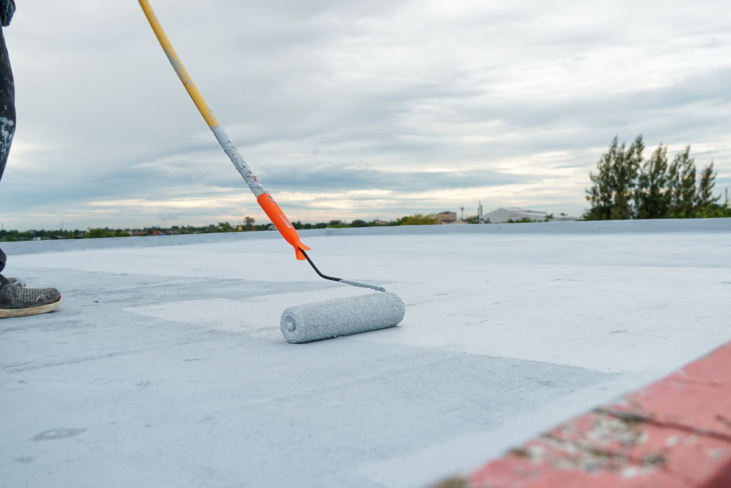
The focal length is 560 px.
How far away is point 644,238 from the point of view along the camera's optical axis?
8.61m

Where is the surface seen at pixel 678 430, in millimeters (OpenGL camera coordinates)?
(307, -183, -550)

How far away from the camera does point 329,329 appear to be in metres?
2.09

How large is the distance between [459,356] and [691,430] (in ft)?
4.11

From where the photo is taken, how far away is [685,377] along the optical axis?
2.21ft

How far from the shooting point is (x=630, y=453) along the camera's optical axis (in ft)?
1.69

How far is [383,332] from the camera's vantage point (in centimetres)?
225

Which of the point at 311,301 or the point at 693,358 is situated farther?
the point at 311,301

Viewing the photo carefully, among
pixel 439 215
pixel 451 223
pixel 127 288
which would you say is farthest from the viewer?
pixel 439 215

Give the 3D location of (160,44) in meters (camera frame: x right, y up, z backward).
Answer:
(-1.08, 1.06, -2.96)

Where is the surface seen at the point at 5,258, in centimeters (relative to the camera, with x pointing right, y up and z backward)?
(-194, -8, -301)

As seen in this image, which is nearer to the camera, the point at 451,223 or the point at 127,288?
the point at 127,288

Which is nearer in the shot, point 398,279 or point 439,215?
point 398,279

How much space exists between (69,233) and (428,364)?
11.7 metres

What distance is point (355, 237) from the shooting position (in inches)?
520

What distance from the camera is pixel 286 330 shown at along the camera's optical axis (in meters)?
2.06

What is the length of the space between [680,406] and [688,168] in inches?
1050

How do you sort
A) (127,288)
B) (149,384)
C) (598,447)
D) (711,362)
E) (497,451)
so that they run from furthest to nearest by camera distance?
(127,288)
(149,384)
(497,451)
(711,362)
(598,447)

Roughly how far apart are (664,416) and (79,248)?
458 inches

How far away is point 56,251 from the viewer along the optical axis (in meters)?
10.3

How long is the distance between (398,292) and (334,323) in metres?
1.35

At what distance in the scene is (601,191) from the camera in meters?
25.4

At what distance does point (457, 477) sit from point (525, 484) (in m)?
0.06
